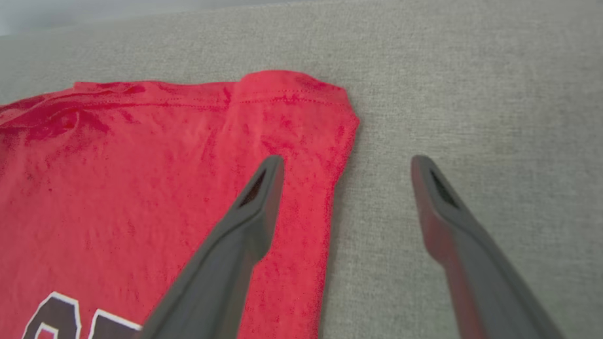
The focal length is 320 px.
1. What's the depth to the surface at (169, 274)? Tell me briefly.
19.8 cm.
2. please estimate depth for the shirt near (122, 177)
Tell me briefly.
Somewhere near 23.0 cm.
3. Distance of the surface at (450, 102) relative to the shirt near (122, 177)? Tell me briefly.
Around 21.7 cm.
